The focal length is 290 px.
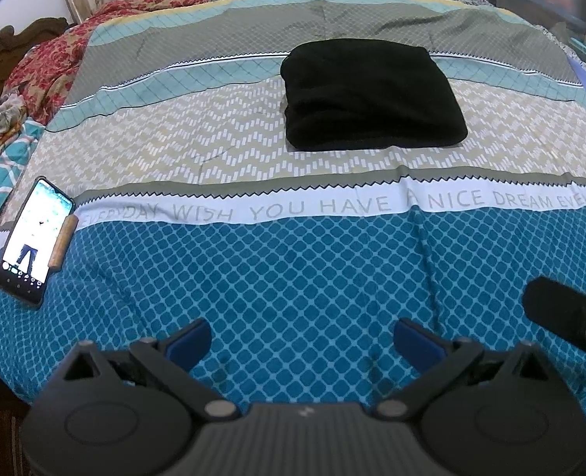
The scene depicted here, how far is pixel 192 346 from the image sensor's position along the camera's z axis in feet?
0.367

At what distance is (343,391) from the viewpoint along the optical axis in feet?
0.575

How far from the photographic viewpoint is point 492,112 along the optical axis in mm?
348

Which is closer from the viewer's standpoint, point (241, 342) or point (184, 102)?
point (241, 342)

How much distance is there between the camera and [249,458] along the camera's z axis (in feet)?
0.139

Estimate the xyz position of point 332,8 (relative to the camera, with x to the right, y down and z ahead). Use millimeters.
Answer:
(84, -542, 516)

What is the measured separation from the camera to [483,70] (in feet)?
1.403

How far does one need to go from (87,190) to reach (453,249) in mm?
444

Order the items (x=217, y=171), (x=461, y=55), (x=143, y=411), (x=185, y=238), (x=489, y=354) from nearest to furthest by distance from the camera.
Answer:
(x=143, y=411) → (x=489, y=354) → (x=185, y=238) → (x=217, y=171) → (x=461, y=55)

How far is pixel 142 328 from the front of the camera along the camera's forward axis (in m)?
0.214

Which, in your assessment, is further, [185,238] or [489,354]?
[185,238]

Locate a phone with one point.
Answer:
[34, 239]

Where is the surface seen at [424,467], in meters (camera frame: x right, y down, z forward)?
(0.024, 0.042, 0.036)

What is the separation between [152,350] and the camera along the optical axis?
0.083 metres

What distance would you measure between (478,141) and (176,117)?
45.1 cm

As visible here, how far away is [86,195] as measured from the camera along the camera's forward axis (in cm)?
32.0

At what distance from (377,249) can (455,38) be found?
56.8cm

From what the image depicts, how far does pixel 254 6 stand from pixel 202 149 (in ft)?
1.665
